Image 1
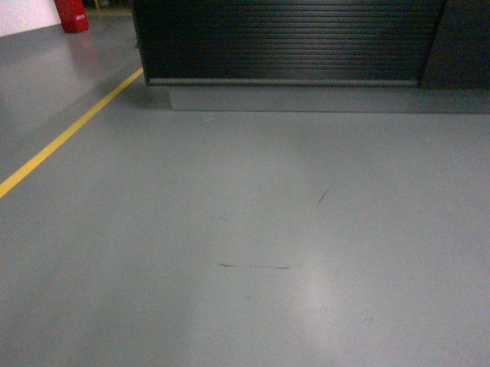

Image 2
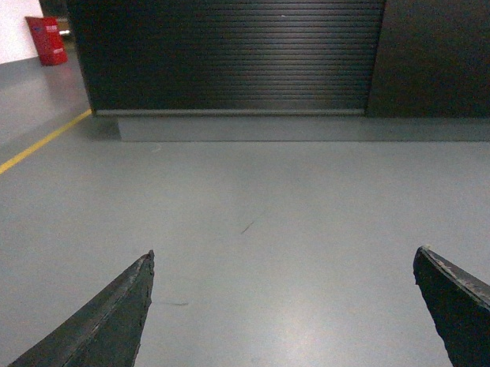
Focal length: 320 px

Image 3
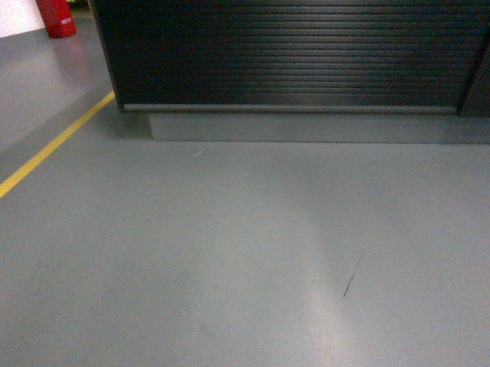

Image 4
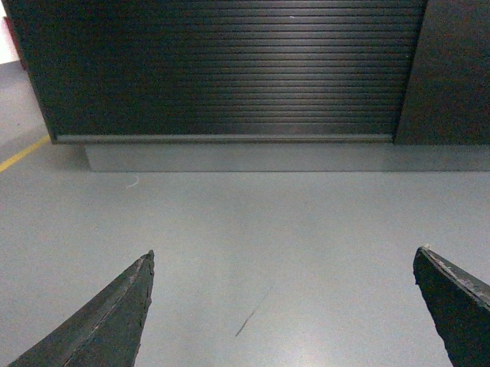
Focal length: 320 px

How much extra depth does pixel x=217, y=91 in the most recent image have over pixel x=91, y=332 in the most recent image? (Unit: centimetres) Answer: 107.9
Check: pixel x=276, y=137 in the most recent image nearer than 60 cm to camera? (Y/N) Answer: N
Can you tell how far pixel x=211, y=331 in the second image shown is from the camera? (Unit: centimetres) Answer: 71.4
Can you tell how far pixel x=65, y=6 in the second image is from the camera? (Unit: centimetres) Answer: 125.7
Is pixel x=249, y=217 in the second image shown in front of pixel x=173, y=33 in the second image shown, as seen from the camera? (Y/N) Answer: Y
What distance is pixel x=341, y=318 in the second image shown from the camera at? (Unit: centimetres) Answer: 73.7
